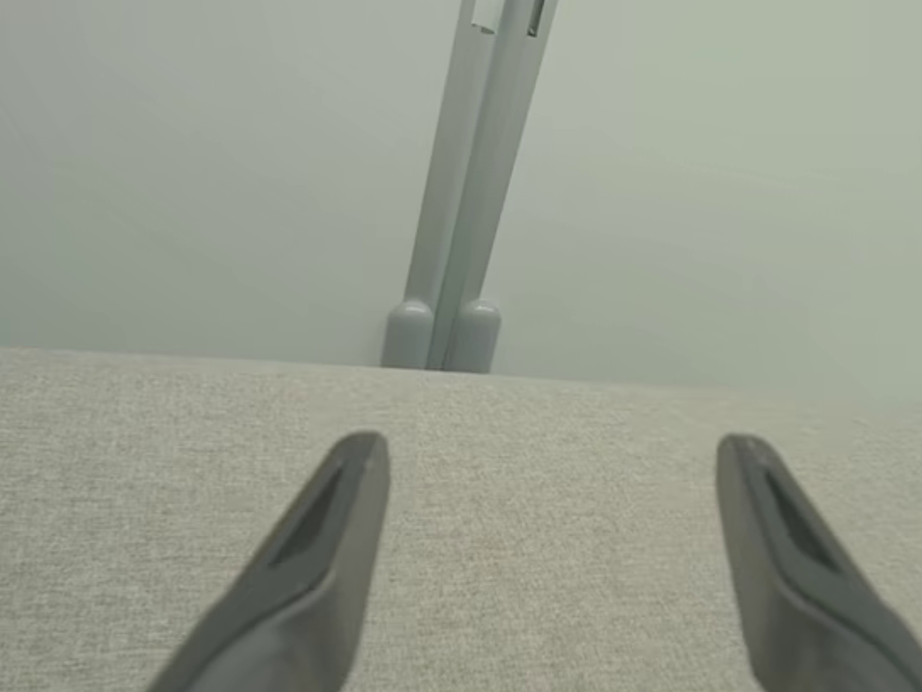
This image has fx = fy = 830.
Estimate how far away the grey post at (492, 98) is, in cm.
63.6
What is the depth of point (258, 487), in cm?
27.2
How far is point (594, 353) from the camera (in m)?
0.791
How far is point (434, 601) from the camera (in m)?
0.247
